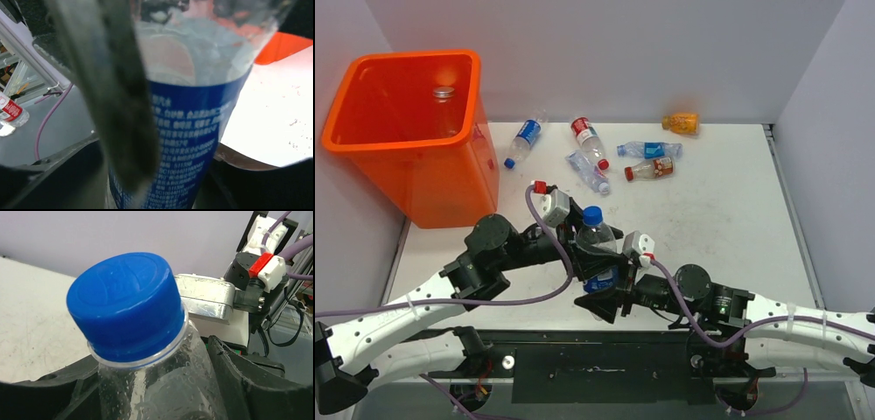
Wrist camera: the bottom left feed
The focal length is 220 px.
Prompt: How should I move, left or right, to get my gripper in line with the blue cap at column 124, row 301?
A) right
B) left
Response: B

